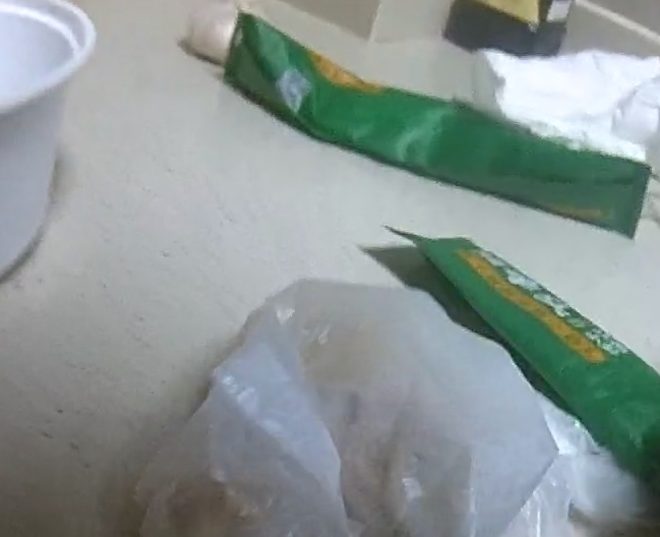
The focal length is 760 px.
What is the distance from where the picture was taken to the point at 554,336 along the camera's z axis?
0.258 meters

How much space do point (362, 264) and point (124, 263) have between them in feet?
0.312

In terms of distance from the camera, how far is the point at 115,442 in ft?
0.685

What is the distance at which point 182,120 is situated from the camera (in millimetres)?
388

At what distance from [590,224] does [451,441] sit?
27.1cm

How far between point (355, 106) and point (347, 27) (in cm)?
19.6

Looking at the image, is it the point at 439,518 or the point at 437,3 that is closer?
the point at 439,518

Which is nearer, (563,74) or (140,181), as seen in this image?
(140,181)

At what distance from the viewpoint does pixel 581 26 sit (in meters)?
0.638

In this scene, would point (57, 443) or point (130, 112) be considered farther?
point (130, 112)

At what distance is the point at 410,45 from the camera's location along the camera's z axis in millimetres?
584

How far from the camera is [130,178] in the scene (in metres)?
0.331

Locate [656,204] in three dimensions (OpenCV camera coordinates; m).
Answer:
(0.197, -0.043, 0.435)

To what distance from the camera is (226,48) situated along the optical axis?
0.454 metres

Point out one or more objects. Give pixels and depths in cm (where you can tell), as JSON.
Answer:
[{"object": "clear plastic bag", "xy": [355, 441]}, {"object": "pale counter", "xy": [116, 345], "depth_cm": 24.2}]

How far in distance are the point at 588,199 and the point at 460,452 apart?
25.7 centimetres

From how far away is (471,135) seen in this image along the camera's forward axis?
0.384m

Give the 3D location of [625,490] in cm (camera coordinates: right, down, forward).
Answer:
(9.4, 6.9, 22.2)
